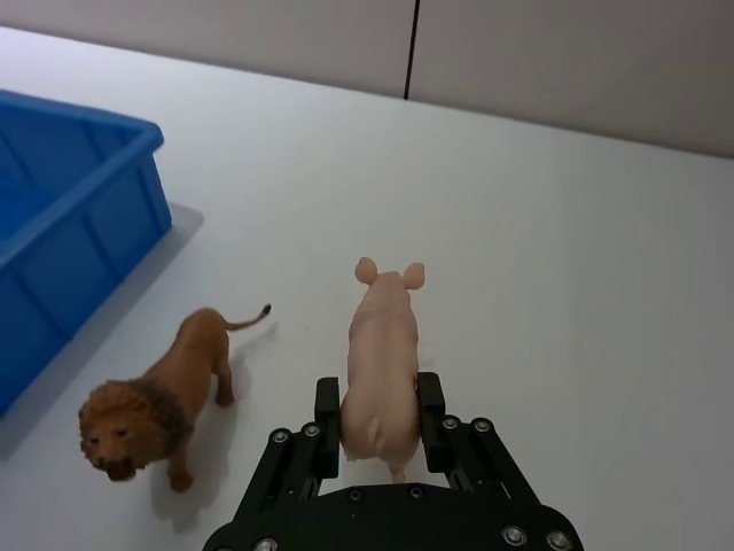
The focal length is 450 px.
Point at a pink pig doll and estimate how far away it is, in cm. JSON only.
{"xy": [381, 357], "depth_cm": 16.9}
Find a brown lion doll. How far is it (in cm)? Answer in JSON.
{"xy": [162, 396], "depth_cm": 16.1}
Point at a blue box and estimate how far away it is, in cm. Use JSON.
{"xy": [57, 230], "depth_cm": 21.5}
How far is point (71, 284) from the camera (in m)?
0.237
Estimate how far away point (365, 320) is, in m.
0.180
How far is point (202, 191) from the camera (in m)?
0.350
